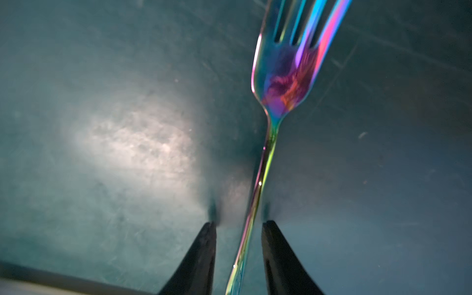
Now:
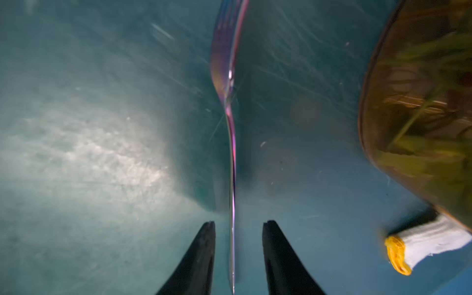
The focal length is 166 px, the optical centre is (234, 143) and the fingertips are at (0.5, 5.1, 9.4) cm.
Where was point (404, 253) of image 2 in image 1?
out of view
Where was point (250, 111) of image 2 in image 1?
[352, 95]
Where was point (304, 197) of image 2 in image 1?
[402, 201]
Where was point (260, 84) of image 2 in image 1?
[371, 60]
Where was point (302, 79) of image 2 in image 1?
[432, 48]
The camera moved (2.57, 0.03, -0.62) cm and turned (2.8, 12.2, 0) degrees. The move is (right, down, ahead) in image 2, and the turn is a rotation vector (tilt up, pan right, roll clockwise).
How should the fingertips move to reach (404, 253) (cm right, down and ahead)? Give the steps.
In image 1: out of view, so can't triangulate
Estimated depth ≈ 17.1 cm
Right of the camera ≈ 17.6 cm
Down from the camera ≈ 10.7 cm
From the fingertips = (right, down, depth) - fingertips = (17.6, 10.7, 17.1) - (0.5, 5.1, 9.4) = (17.1, 5.6, 7.7) cm
Between the fingers? no
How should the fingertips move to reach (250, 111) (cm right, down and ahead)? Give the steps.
In image 1: (352, 95)
Lens distortion: small
With the camera's turn undone = (352, 95) rotated by (-2.8, -12.2, 0) degrees = (304, 109)
Disparity in x = 304 - 250 = 54 px
Pixels from centre = 304 - 234 = 70 px
Depth = (focal length * move right - pixels from centre * move ahead) / disparity = (166 * 2.57 - 70 * (-0.62)) / 54 = (426.62 - (-43.4)) / 54 = 470.02 / 54 = 8.7 cm
Right of the camera ≈ 0.8 cm
Down from the camera ≈ -1.5 cm
From the fingertips = (right, down, depth) - fingertips = (0.8, -1.5, 8.7) - (0.5, 5.1, 9.4) = (0.3, -6.6, -0.7) cm
Between the fingers? no
